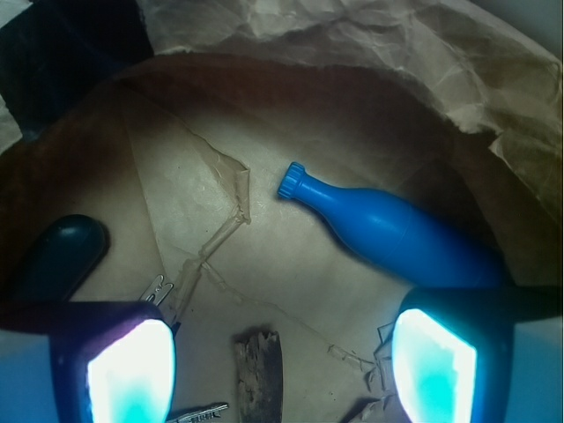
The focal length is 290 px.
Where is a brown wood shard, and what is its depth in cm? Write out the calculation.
Position in the image: (260, 374)
Opposite edges: (236, 377), (282, 374)
Size in the image = √((282 − 236)² + (377 − 374)²) = 46 px
Real size ≈ 2.2 cm
Distance from the camera = focal length × real size ÷ size in the image = 290 × 2.2 ÷ 46 = 13.9 cm
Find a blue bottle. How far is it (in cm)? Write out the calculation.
Position in the image: (388, 231)
Opposite edges: (377, 263), (408, 202)
Size in the image = √((408 − 377)² + (263 − 202)²) = 68 px
Real size ≈ 3.1 cm
Distance from the camera = focal length × real size ÷ size in the image = 290 × 3.1 ÷ 68 = 13.2 cm
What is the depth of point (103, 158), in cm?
14.4
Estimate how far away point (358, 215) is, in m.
0.127
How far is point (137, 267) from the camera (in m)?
0.144
